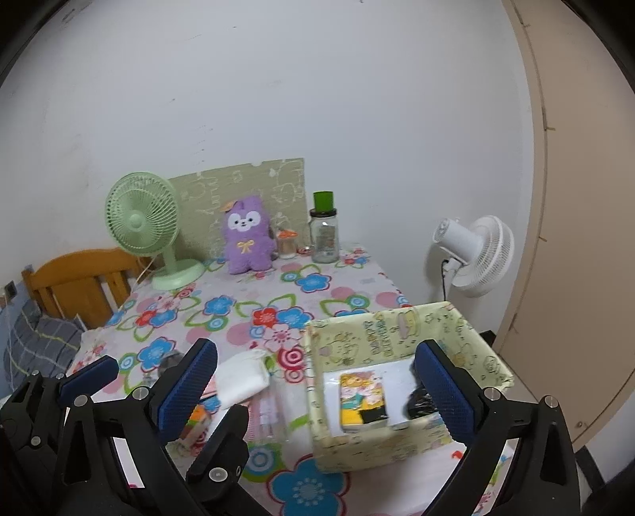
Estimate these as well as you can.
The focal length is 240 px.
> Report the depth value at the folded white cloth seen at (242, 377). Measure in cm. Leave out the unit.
27.8
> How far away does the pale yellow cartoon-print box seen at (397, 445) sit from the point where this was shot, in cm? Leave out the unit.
15.9
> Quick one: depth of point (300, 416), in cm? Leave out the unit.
26.3
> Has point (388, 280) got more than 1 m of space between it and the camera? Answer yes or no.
No.
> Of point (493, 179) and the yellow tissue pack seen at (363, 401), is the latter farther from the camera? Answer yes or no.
No.
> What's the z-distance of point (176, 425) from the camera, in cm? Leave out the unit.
6.3
